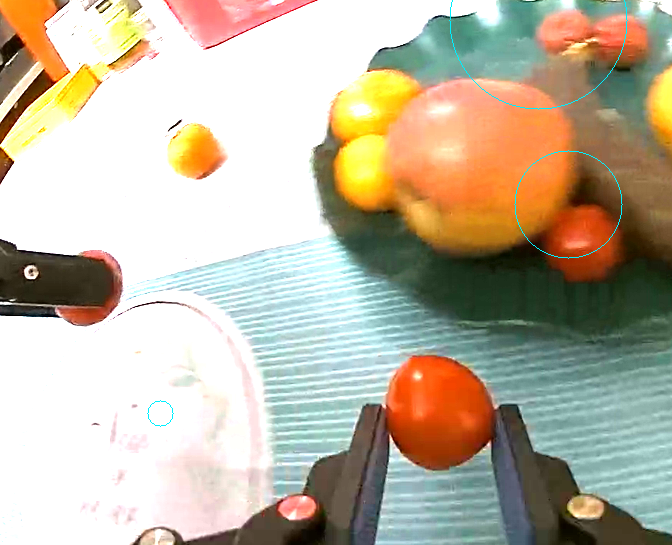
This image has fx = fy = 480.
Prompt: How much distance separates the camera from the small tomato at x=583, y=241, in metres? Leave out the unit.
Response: 0.141

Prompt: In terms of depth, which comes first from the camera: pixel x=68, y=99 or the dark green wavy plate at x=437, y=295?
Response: dark green wavy plate at x=437, y=295

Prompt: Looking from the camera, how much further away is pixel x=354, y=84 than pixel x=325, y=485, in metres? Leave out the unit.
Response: 0.131

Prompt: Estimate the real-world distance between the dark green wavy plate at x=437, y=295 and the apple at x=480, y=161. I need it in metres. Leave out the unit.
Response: 0.046

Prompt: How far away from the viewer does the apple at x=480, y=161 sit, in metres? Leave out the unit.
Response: 0.137

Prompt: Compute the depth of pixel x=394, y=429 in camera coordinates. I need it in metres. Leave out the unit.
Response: 0.111

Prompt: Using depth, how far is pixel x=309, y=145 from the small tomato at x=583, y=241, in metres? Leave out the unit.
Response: 0.184

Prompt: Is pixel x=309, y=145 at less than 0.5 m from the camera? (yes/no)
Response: yes

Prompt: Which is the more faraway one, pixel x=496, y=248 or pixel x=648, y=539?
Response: pixel x=496, y=248

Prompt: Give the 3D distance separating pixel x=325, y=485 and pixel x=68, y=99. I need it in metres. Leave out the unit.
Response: 0.713

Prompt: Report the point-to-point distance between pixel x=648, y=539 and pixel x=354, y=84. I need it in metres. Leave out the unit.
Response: 0.218

